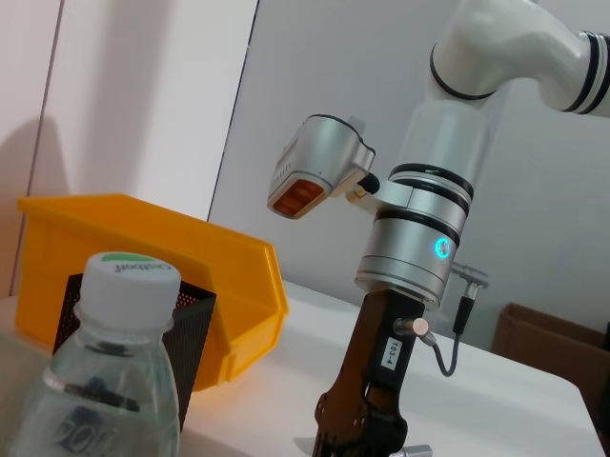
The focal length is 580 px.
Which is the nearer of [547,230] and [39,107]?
[39,107]

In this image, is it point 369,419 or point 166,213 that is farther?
point 166,213

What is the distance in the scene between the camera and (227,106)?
908mm

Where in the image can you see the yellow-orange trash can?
(144, 248)

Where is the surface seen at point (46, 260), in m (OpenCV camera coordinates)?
(-0.212, 0.024, 0.492)

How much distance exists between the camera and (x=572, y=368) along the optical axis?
241.7 centimetres

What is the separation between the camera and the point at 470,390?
0.655 meters

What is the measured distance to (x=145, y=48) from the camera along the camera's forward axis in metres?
0.675

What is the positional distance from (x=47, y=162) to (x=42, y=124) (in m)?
0.040

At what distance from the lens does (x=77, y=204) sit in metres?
0.544

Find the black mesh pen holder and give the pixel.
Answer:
(195, 328)

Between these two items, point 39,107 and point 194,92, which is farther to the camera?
point 194,92

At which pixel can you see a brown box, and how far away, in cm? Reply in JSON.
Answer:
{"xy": [553, 344], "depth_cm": 244.2}

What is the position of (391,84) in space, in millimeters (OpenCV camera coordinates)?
(138, -220, 869)

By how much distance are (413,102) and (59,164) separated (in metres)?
0.508

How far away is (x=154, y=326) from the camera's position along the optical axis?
0.196 metres

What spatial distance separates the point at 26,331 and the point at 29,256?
0.233 feet

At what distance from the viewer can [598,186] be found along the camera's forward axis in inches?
101.68

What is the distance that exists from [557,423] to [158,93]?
1.958 feet

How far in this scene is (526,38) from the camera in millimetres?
409

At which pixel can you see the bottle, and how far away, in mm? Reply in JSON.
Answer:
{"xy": [106, 382], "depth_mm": 190}
